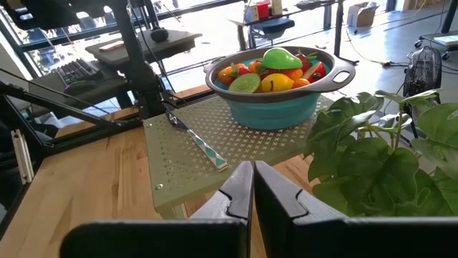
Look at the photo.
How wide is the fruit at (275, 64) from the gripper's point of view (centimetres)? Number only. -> 3.2
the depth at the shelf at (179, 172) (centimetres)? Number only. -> 30.8
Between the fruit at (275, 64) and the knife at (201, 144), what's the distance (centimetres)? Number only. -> 16.3
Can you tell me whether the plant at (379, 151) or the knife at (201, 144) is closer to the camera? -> plant
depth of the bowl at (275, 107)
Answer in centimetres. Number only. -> 30.0
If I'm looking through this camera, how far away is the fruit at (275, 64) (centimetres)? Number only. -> 35.2
